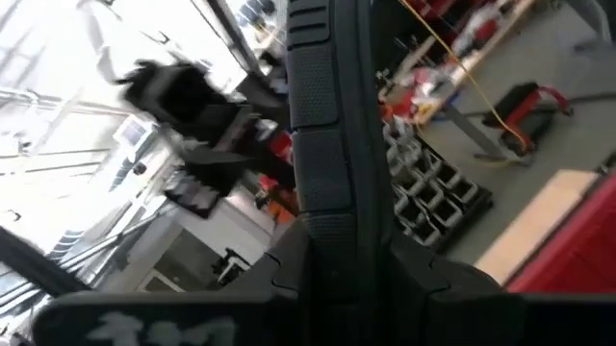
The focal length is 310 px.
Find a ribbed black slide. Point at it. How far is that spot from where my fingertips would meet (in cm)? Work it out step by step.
Where the fingertips would meet: pixel (339, 228), depth: about 10.9 cm
Ribbed black slide: pixel (339, 147), depth: about 8.5 cm
Ahead = object depth - fingertip depth = 8.5 - 10.9 = -2.4 cm
Right of the fingertips: about -0.2 cm
Down from the fingertips: about -2.6 cm
Total distance = sqrt(ahead^2 + right^2 + down^2) = sqrt((-2.4)^2 + (-0.2)^2 + (-2.6)^2) = 3.5 cm
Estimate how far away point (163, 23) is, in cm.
302.1
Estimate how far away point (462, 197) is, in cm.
212.2
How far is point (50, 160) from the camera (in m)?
3.040
